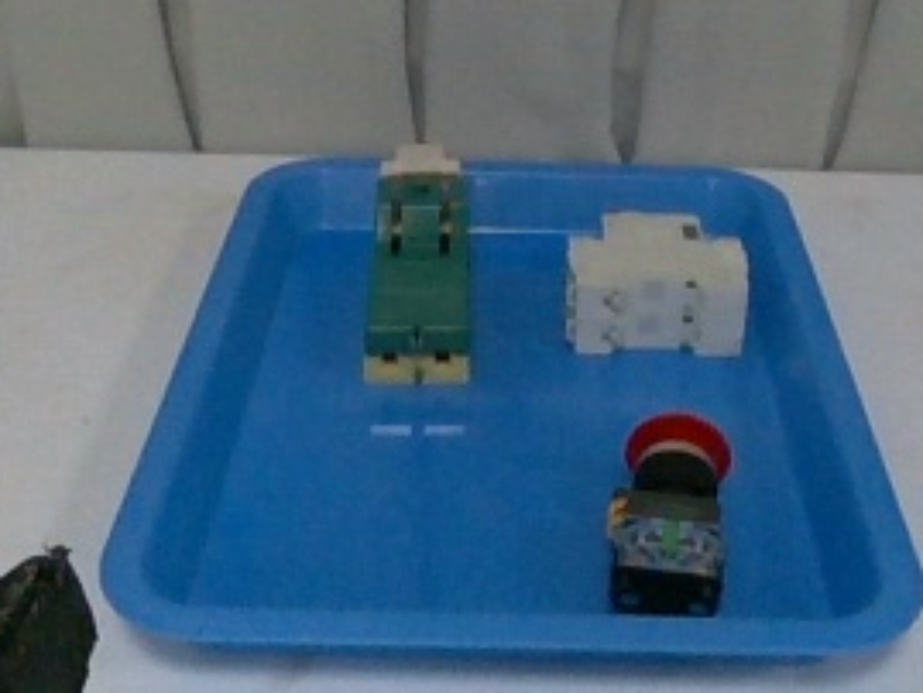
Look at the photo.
[request] Measure the straight-line distance from the button at (667, 516) to the green-and-cream switch block at (420, 276).
a) 18.3 cm b) 36.8 cm c) 74.4 cm
[reply] a
[request] Is the green-and-cream switch block more than 2 cm in width?
a) Yes b) No
[reply] a
[request] For the green-and-cream switch block and the button, whose distance to the camera is larger?
a) the button b) the green-and-cream switch block
[reply] b
[request] Depth of the blue tray from the viewer?
a) 33.5 cm b) 49.4 cm c) 72.8 cm d) 22.7 cm
[reply] b
